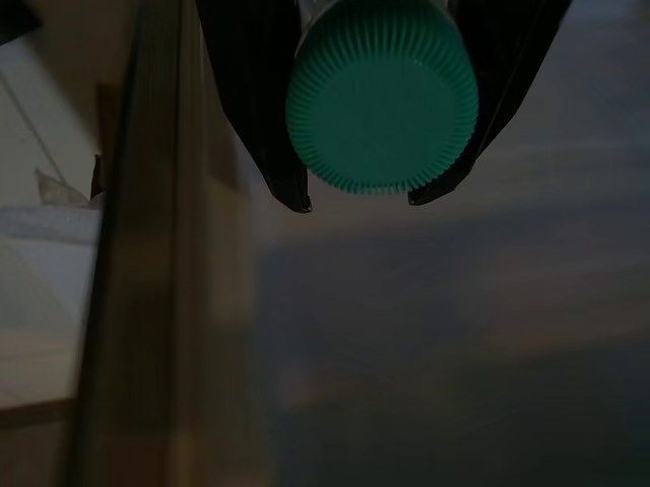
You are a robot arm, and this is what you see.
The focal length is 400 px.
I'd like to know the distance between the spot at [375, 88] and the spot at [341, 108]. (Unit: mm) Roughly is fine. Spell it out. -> six millimetres
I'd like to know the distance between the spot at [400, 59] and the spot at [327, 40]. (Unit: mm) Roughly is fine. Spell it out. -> twelve millimetres
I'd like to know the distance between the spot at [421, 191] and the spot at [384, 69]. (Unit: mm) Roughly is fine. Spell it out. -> thirty-three millimetres
